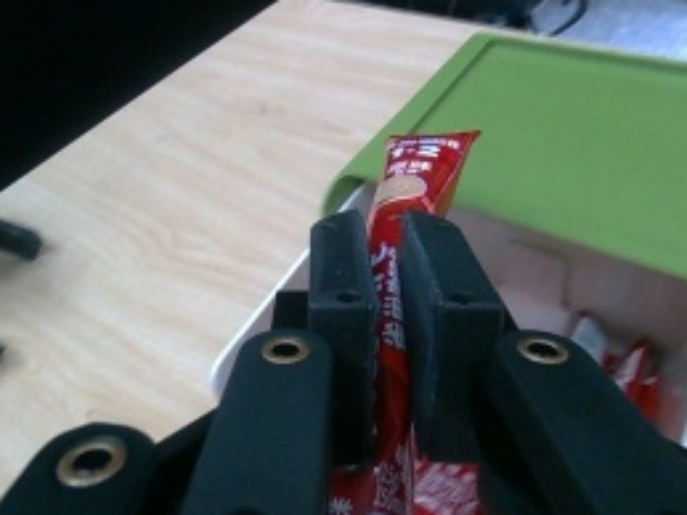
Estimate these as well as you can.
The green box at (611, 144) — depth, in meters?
Somewhere near 0.220 m.
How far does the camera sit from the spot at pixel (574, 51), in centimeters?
26.5 cm, roughly.
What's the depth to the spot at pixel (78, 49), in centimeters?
It's roughly 108.9 cm from the lens.
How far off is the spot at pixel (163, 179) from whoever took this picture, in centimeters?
The camera is 45.6 cm from the spot at pixel (163, 179).
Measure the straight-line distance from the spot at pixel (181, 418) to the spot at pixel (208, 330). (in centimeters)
About 5.7 cm, straight-line.
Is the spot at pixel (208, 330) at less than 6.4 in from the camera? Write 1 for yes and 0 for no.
0
